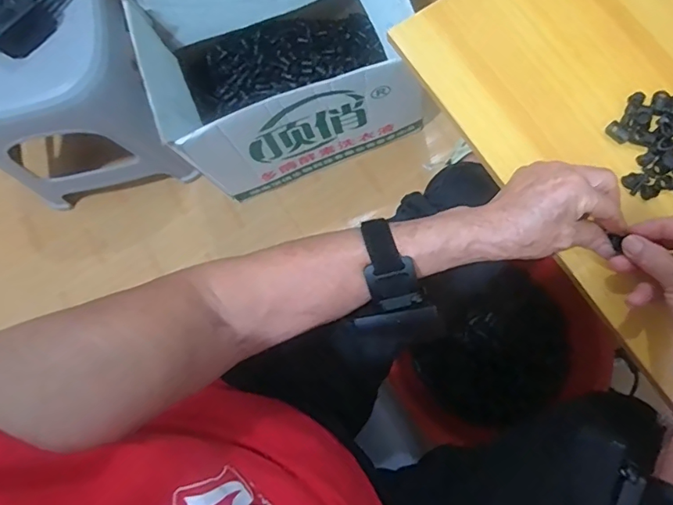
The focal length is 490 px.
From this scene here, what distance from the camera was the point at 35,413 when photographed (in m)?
0.23

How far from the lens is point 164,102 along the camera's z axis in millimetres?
806

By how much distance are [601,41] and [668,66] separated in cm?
6.3

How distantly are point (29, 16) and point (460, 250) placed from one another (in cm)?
69.5

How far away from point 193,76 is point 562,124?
725 millimetres

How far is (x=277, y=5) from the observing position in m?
0.84

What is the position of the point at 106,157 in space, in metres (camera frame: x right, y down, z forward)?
(-0.467, -0.203, 1.082)

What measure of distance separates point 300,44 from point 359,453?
27.67 inches

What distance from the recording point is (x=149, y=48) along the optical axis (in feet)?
2.55

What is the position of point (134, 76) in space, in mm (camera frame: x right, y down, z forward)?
(-308, -278, 794)

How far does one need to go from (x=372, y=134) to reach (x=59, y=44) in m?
0.48

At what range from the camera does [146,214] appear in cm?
101.2

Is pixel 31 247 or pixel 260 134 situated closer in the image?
pixel 260 134

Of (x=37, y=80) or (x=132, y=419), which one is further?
(x=37, y=80)

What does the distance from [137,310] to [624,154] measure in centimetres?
38.3

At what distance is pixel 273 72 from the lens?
882 mm

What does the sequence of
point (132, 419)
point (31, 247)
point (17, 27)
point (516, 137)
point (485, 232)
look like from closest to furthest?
point (132, 419) → point (485, 232) → point (516, 137) → point (17, 27) → point (31, 247)

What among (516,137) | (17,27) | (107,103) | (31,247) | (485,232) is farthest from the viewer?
(31,247)

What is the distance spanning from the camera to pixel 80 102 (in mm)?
770

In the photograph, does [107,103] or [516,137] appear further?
[107,103]

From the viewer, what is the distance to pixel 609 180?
1.159ft

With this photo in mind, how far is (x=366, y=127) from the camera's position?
83.9cm

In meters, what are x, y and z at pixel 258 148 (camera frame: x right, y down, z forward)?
(-0.117, -0.167, 0.785)
